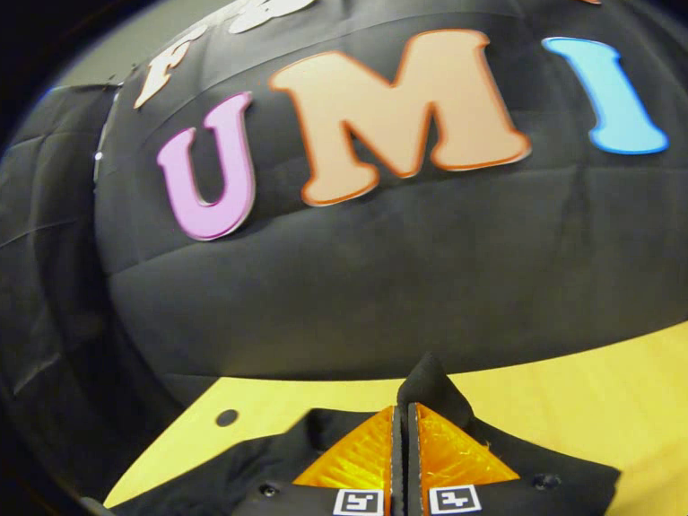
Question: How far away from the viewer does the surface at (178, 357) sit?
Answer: Estimated at 0.680 m.

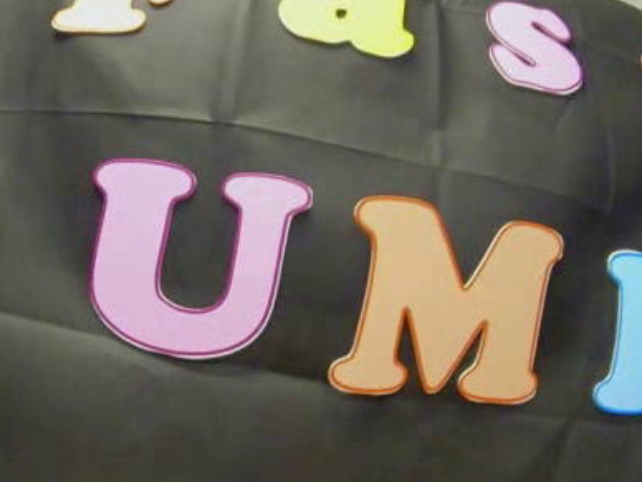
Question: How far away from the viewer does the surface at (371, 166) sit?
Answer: Estimated at 0.769 m.

